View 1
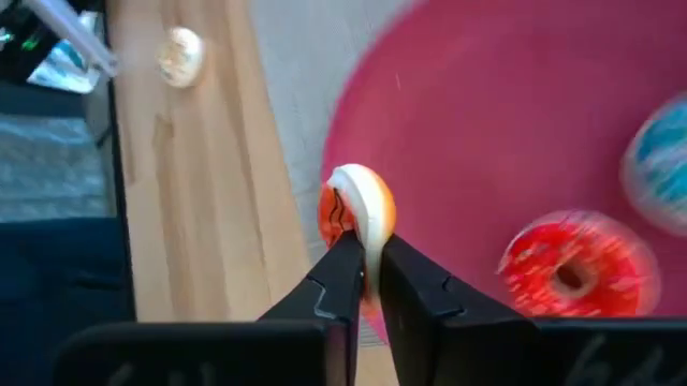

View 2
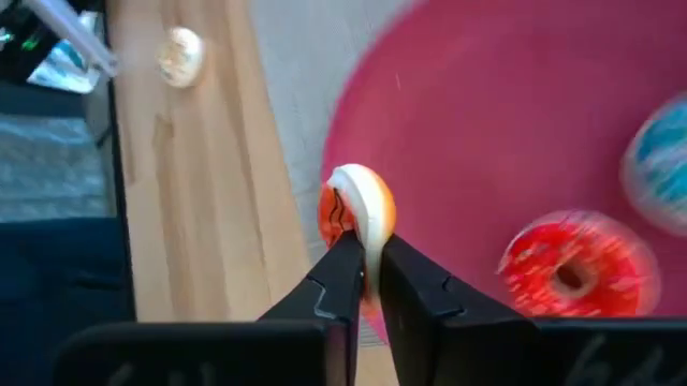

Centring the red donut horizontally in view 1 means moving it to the left.
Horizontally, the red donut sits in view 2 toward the right.
